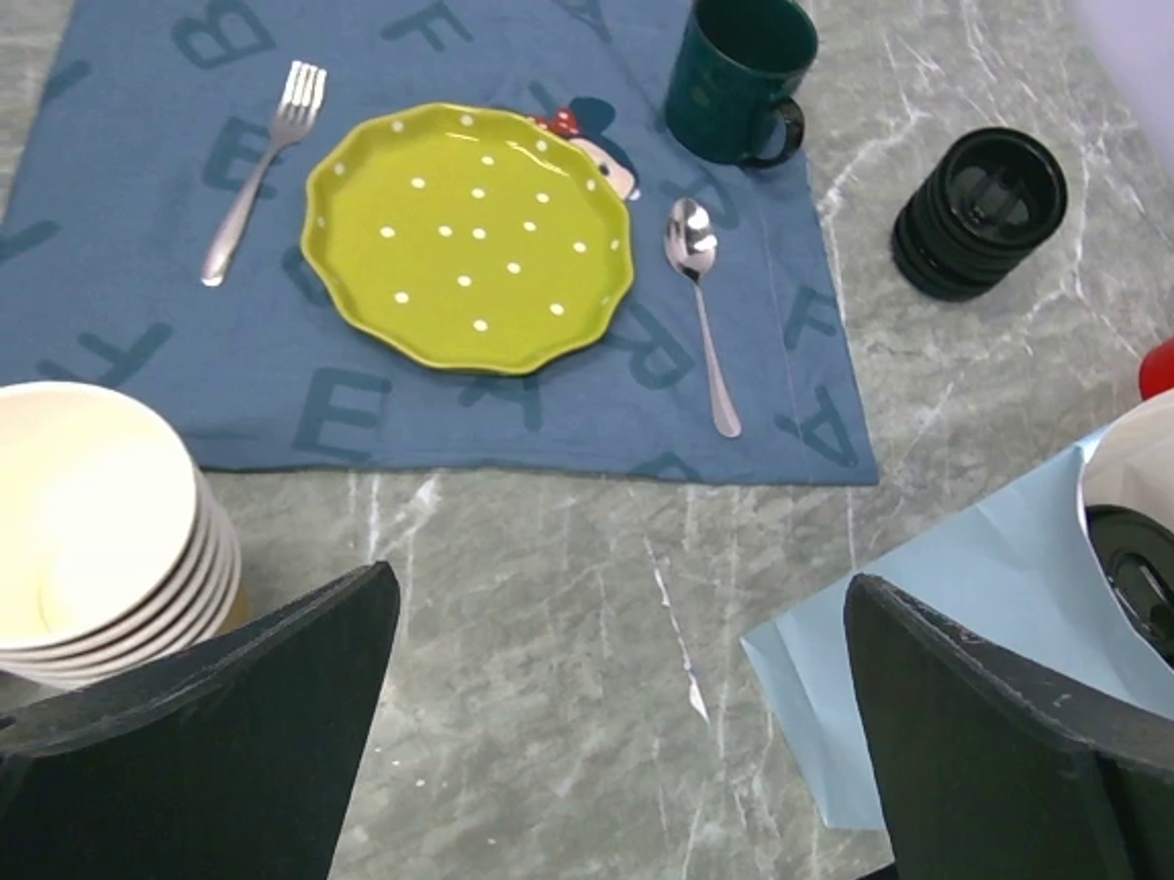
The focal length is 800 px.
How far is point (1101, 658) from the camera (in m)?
0.229
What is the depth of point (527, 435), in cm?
46.0
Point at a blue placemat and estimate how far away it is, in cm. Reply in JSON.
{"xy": [148, 141], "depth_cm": 46.4}
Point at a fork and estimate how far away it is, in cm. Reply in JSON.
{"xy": [307, 82], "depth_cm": 50.9}
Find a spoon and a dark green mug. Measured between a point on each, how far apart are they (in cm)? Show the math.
Spoon: pixel (691, 243), depth ≈ 52.7 cm
Dark green mug: pixel (715, 121), depth ≈ 54.6 cm
Offset across the image ≈ 9.2 cm
Depth offset = 54.6 - 52.7 = 1.9 cm
Straight-line distance = √(offset across the image² + depth offset²) = √(9.2² + 1.9²) = 9.4 cm
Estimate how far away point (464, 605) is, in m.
0.421
